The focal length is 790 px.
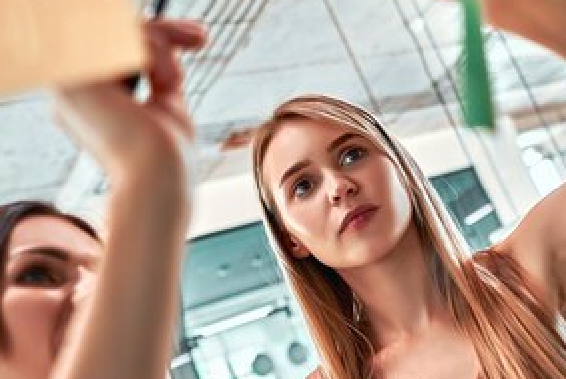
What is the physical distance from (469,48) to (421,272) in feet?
1.18

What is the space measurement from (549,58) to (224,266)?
366 cm

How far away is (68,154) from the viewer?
4.88 metres

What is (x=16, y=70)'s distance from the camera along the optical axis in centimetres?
35

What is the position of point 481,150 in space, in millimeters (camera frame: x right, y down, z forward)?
(2140, -417, 8351)

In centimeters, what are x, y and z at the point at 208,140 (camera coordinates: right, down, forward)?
(-55, -36, 600)

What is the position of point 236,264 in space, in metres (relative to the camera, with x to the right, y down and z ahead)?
(-0.42, 0.69, 7.25)

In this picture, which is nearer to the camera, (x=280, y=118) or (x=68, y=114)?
(x=68, y=114)

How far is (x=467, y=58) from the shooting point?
0.49 m

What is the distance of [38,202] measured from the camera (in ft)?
1.57

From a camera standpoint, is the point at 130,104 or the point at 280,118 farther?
the point at 280,118

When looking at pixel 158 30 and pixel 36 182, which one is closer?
pixel 158 30

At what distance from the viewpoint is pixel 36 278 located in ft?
1.42

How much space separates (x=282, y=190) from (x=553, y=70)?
811cm

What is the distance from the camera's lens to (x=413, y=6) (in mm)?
5123

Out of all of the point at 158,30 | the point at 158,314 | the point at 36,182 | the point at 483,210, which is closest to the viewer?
the point at 158,314

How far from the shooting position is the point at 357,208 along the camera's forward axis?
0.75 metres

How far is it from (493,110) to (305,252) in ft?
1.15

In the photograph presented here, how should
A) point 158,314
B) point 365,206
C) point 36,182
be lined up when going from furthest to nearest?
point 36,182
point 365,206
point 158,314

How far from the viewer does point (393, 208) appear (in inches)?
30.3

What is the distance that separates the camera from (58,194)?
5.20 metres

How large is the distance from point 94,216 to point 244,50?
4.51m
